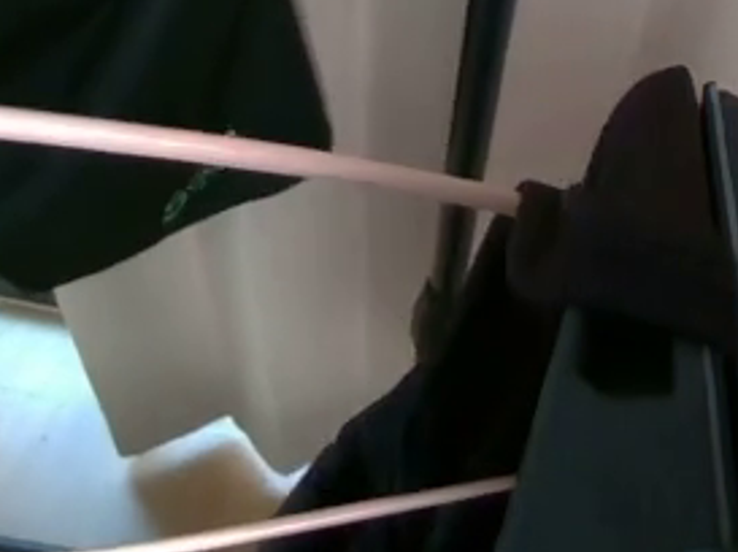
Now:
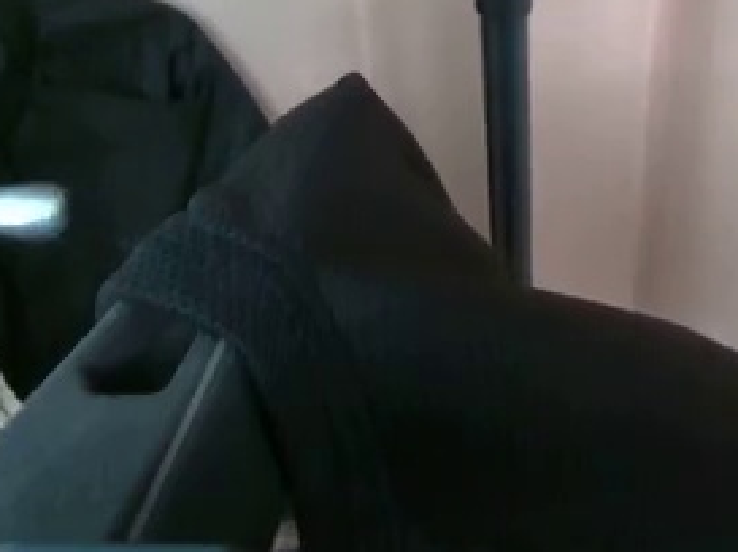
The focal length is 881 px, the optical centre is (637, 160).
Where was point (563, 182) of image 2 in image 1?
[553, 27]
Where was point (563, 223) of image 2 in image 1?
[544, 71]
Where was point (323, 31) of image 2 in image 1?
out of view
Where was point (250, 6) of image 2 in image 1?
out of view
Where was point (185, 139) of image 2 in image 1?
out of view
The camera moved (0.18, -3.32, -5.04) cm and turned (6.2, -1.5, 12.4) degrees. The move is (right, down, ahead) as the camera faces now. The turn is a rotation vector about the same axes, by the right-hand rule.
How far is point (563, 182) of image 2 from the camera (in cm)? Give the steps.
Match in image 1: (553, 27)
Lens distortion: small
Corrected for the turn = (553, 27) rotated by (-6.2, 1.5, -12.4) degrees = (561, 141)
Disparity in y = 141 - 182 = -41 px
Pixels from centre = 141 - 160 = -19 px
Depth = (focal length * move down - pixels from centre * move ahead) / disparity = (881 * (-3.32) - (-19) * (-5.04)) / (-41) = (-2924.92 - 95.76) / (-41) = -3020.68 / (-41) = 73.7 cm
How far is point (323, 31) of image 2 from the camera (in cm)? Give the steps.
Match in image 1: out of view, so can't triangulate
Estimated depth ≈ 66.1 cm
